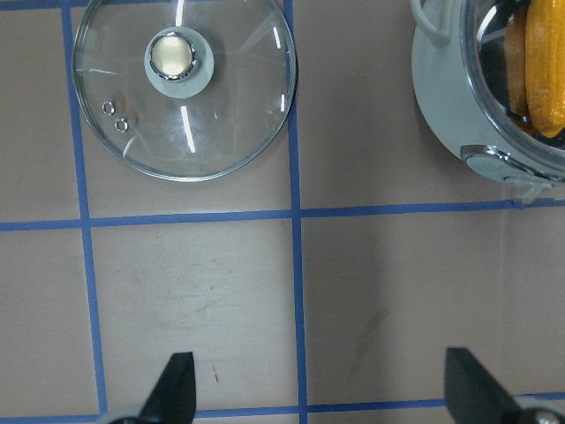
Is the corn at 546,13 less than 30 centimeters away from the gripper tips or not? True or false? false
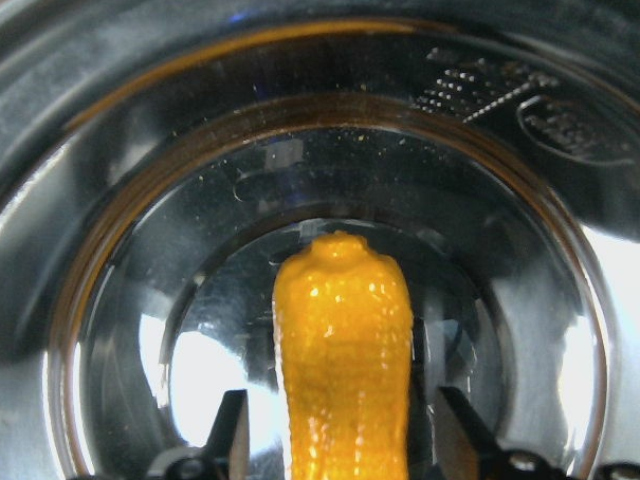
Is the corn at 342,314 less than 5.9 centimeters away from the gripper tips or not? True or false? true
